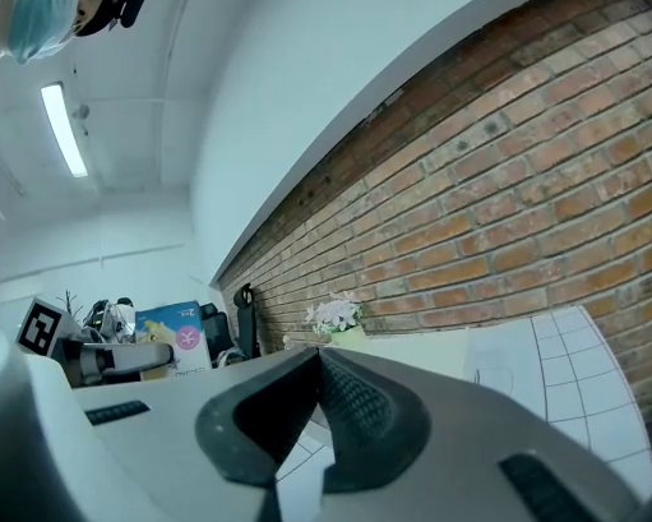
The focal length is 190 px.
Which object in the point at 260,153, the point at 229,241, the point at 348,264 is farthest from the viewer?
the point at 229,241

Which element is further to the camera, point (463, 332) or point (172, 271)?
point (172, 271)

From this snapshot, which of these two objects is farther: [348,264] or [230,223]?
[230,223]

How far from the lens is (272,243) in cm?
115.7

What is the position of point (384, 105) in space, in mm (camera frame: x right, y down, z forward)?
(190, -486, 495)

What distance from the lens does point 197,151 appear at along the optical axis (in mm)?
1935

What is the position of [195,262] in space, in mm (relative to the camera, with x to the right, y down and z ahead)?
(-2002, 27, 2611)

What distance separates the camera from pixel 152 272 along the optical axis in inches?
85.68

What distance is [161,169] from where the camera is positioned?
2095mm

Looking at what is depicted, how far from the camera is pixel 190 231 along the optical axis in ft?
8.674

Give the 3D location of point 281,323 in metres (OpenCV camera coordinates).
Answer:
(-0.306, 0.435, 1.278)

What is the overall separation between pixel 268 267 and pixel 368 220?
0.833m

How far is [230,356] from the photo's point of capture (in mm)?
1233

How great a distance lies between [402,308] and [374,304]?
0.109 meters

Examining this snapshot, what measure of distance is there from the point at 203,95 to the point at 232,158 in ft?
4.388

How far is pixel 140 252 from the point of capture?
212.1 cm

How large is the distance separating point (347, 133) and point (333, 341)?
0.706 metres

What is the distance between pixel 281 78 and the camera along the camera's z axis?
0.605 meters

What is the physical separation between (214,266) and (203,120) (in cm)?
164.5

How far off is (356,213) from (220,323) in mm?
2450

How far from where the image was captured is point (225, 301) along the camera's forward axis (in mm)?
2508

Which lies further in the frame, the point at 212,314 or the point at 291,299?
the point at 212,314

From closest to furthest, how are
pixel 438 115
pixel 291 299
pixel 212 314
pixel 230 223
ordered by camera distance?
pixel 438 115 → pixel 291 299 → pixel 230 223 → pixel 212 314
